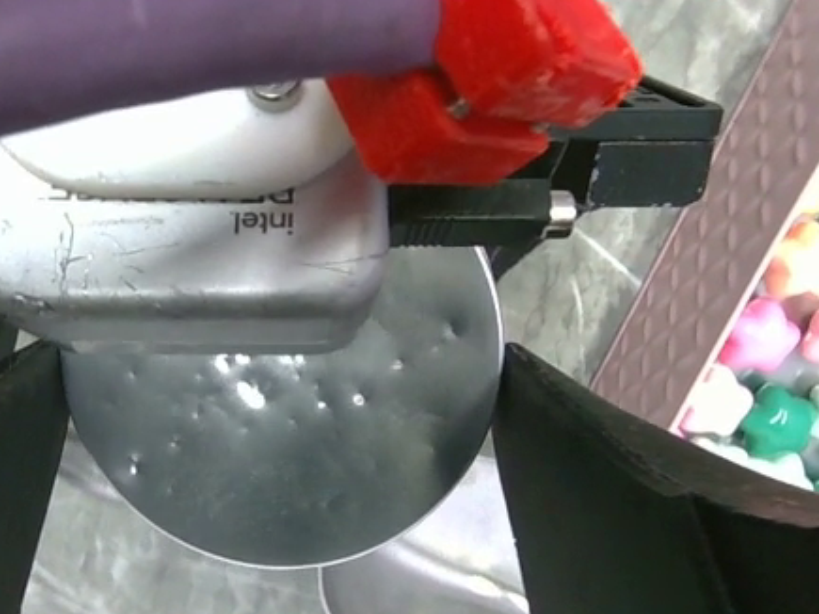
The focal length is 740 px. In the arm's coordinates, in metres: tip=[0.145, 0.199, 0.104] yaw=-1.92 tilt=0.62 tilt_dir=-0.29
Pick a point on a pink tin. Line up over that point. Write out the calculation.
Pink tin: pixel (712, 217)
Going straight down, the gripper lands at: (276, 361)
Gap right in the image ≈ 0.122 m
Gap up in the image ≈ 0.016 m
Image right, in the arm's axes = (cos(yaw), sin(yaw)) = (cos(-1.92), sin(-1.92)) = (-0.342, -0.940)
Image up, in the arm's axes = (-sin(yaw), cos(yaw)) = (0.940, -0.342)
Move = gap right × image right + gap up × image up = 0.122 × (-0.342, -0.940) + 0.016 × (0.940, -0.342) = (-0.027, -0.120) m
New position = tip + move = (0.145, 0.199) + (-0.027, -0.120) = (0.118, 0.079) m
Distance to move = √((-0.027)² + (-0.120)²) = 0.123 m
Lined up already (within 0.02 m)? 0.123 ≥ 0.02, so no
